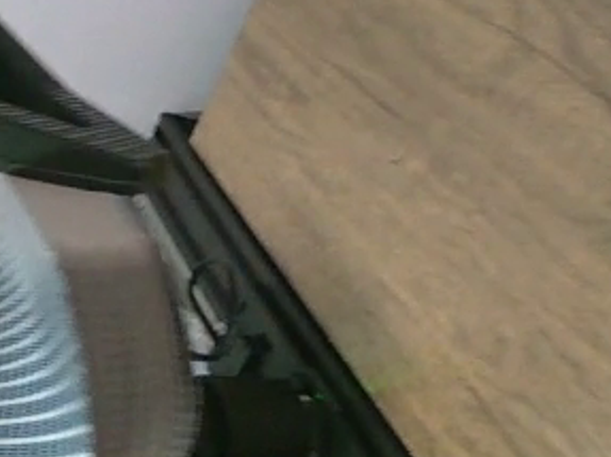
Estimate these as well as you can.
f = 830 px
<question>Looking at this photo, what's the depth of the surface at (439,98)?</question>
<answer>approximately 41.3 centimetres</answer>
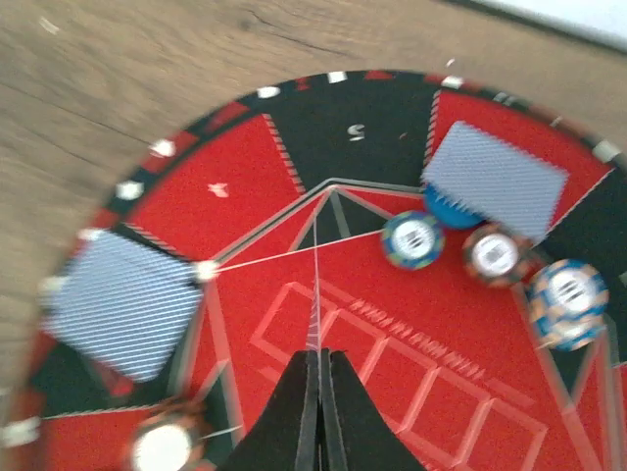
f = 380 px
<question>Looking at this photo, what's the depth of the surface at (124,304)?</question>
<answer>approximately 25.9 centimetres</answer>
